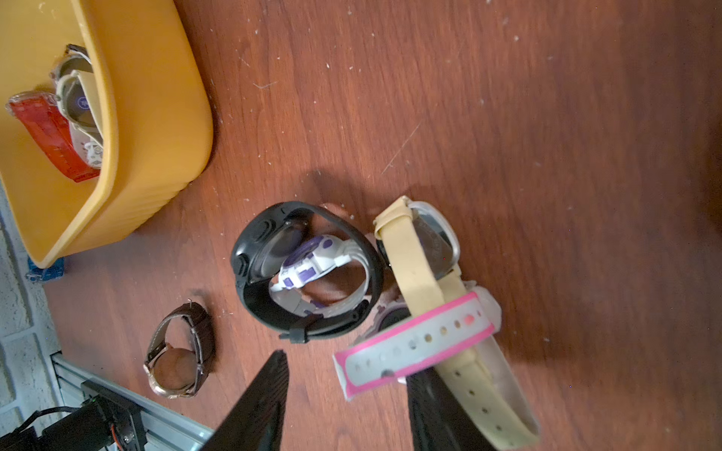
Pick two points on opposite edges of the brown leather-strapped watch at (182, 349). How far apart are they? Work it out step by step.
True size ≈ 5.4 cm
Opposite edges: (150, 340), (211, 358)
Size in pixels = √((211 - 150)² + (358 - 340)²) = 64 px
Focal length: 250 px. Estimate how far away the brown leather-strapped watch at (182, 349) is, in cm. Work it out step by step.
Distance from the camera = focal length × true size / size in pixels = 250 × 5.4 / 64 = 21.1 cm
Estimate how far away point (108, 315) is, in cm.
31.9
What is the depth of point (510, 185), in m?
0.099
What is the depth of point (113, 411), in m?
0.349
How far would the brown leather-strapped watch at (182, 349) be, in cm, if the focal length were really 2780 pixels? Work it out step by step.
Distance from the camera = focal length × true size / size in pixels = 2780 × 5.4 / 64 = 234.6 cm
